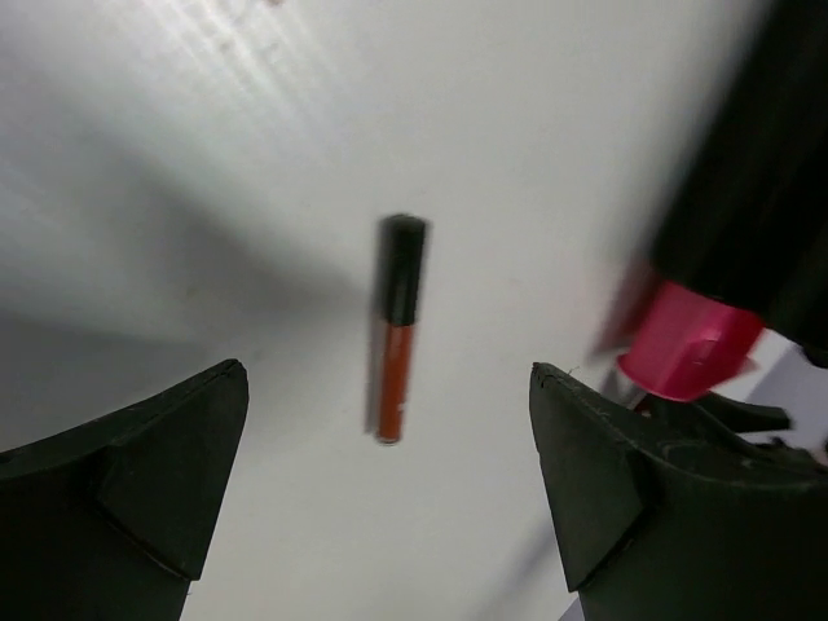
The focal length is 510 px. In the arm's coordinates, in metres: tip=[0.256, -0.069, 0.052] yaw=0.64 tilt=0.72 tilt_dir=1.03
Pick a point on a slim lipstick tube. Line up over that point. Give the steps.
Slim lipstick tube: pixel (397, 330)
Going straight down, the gripper lands at: (320, 314)
Gap right in the image ≈ 0.026 m
Gap up in the image ≈ -0.013 m
Image right, in the arm's axes = (cos(yaw), sin(yaw)) = (cos(0.64), sin(0.64)) = (0.802, 0.597)
Image up, in the arm's axes = (-sin(yaw), cos(yaw)) = (-0.597, 0.802)
Move = gap right · image right + gap up · image up = 0.026 · (0.802, 0.597) + (-0.013) · (-0.597, 0.802) = (0.029, 0.005) m
New position = tip + move = (0.256, -0.069) + (0.029, 0.005) = (0.285, -0.064) m
Distance to move = √(0.029² + 0.005²) = 0.029 m
Already lined up (within 0.02 m)? 0.029 ≥ 0.02, so no
